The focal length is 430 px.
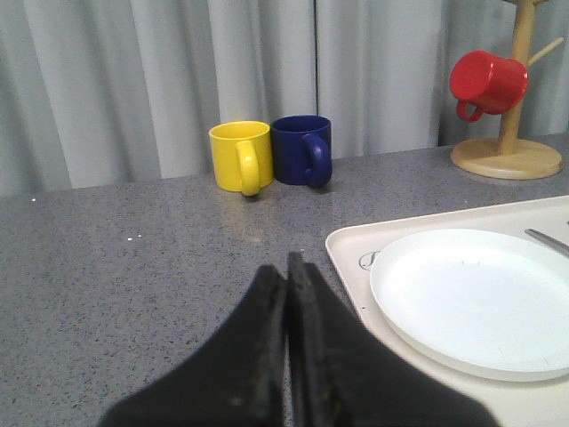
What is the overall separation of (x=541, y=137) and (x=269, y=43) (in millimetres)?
481

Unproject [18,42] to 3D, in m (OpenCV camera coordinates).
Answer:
(-0.373, -0.212, 0.614)

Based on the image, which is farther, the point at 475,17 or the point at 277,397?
the point at 475,17

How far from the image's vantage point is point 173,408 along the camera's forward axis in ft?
0.179

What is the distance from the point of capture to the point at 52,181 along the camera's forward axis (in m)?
0.699

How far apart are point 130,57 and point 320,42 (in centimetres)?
27.7

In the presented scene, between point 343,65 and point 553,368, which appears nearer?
point 553,368

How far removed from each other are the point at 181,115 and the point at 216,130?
6.1 cm

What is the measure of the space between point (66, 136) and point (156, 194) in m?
0.156

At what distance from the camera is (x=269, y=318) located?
3.36 inches

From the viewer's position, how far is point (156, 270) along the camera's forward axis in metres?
0.457

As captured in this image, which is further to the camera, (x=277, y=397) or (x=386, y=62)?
(x=386, y=62)

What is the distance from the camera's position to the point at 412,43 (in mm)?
657

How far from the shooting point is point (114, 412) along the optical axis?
5.4cm

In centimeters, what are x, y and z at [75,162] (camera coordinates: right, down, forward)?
(-31.6, -4.7, 65.9)

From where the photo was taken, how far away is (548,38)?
0.693 m

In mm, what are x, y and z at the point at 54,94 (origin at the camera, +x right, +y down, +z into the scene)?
(-321, -138, 611)

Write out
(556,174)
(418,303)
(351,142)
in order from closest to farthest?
(418,303) → (556,174) → (351,142)

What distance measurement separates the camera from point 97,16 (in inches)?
24.31

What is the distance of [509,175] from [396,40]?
256 mm

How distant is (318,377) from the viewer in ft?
0.234

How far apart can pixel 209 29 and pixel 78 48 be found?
0.180 metres

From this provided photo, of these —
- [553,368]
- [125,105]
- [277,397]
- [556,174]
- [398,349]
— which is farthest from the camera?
[125,105]
